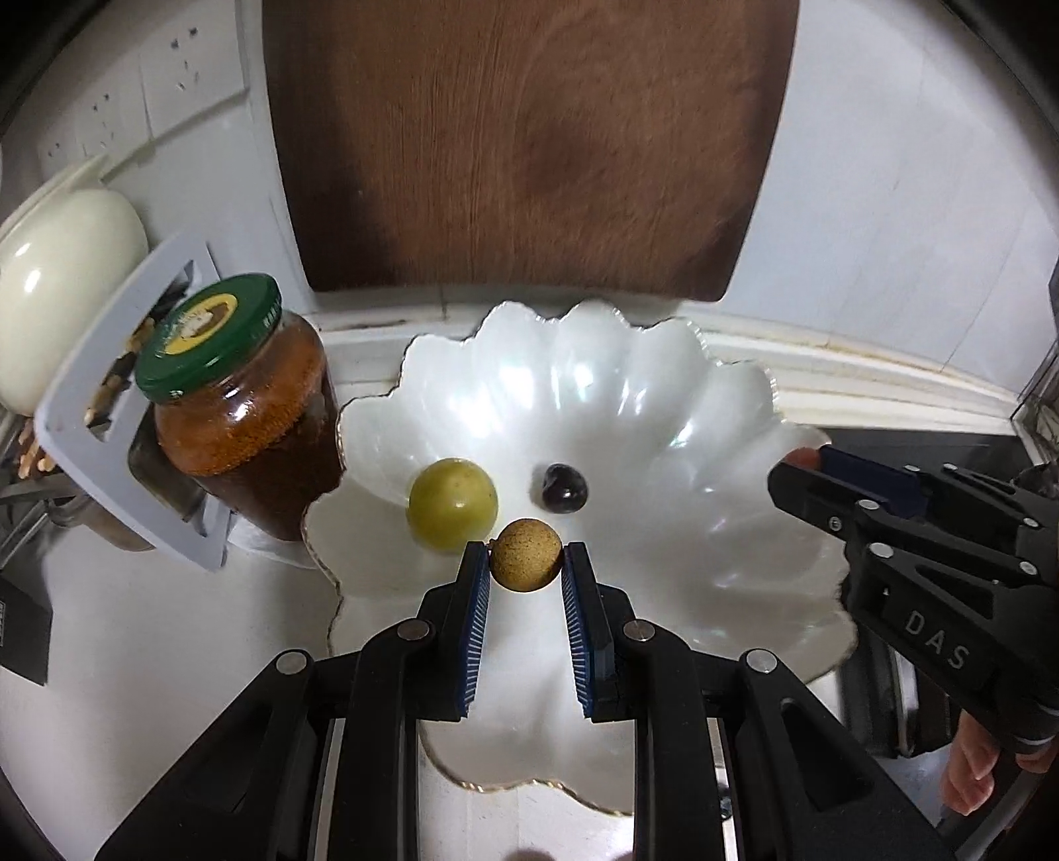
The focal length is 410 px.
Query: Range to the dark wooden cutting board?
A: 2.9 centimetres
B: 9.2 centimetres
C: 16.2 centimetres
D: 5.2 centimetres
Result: C
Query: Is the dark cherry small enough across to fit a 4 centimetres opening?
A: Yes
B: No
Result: A
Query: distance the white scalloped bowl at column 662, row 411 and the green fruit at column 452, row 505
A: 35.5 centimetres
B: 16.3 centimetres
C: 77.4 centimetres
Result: B
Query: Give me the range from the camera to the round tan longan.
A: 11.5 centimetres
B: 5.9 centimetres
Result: A
